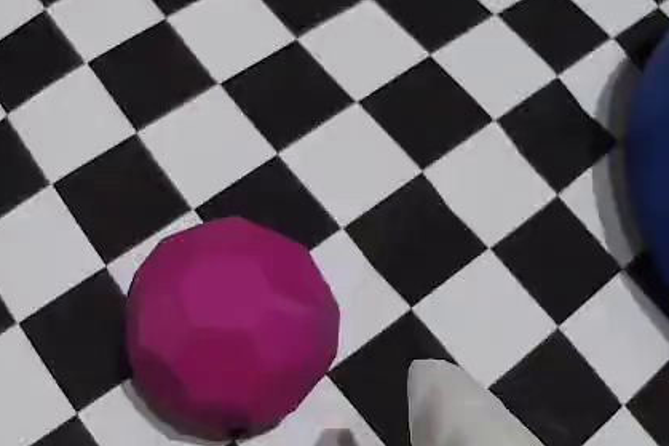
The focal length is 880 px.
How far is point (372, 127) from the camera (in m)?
0.176
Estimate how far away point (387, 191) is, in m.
0.170
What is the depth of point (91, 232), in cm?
16.1
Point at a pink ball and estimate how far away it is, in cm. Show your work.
Pixel: (232, 307)
Endpoints: (233, 218), (233, 432)
Apparent span = 432 - 218 = 214 px
True span ≈ 3.3 cm
Distance from the camera = focal length × true span / apparent span = 880 × 3.3 / 214 = 13.6 cm
